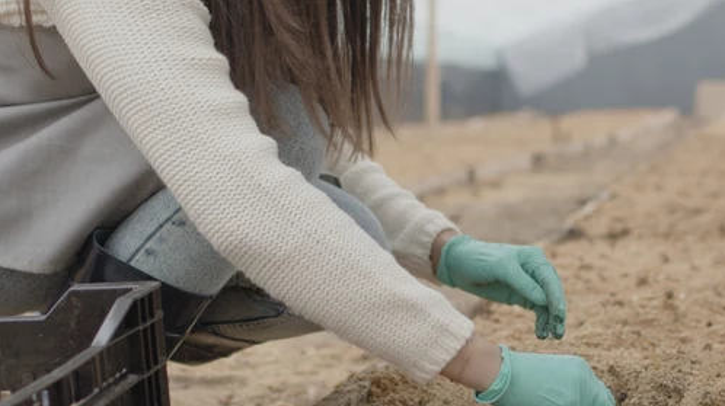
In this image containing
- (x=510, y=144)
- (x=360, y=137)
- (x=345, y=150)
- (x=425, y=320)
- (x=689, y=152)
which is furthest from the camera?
(x=510, y=144)

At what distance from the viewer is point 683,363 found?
202 centimetres

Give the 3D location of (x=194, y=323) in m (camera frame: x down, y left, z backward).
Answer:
(0.18, 0.25, -1.86)

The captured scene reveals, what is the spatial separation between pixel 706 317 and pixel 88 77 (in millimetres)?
1439

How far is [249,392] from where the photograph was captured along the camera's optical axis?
8.39 feet

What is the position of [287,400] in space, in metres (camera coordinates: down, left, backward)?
(0.40, 0.15, -2.45)

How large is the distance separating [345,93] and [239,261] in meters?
0.40

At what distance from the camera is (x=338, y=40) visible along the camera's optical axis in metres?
1.81

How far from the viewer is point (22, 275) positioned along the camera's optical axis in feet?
5.93

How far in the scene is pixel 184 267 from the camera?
1.69 meters

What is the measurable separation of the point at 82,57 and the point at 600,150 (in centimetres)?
897

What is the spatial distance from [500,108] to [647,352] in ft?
63.1

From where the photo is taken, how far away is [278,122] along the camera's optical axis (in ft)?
5.46

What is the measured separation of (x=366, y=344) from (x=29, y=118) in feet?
2.04

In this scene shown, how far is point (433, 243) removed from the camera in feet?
6.71

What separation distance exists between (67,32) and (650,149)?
10.1 metres

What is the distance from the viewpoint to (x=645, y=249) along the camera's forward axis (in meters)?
3.70

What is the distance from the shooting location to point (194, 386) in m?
2.64

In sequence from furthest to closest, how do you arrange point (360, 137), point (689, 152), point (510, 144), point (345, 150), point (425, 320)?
1. point (510, 144)
2. point (689, 152)
3. point (345, 150)
4. point (360, 137)
5. point (425, 320)

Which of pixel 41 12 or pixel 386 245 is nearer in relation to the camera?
pixel 41 12

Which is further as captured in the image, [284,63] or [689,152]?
[689,152]

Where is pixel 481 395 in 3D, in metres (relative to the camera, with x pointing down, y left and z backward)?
(0.23, -0.14, -1.46)

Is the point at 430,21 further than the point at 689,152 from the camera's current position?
Yes
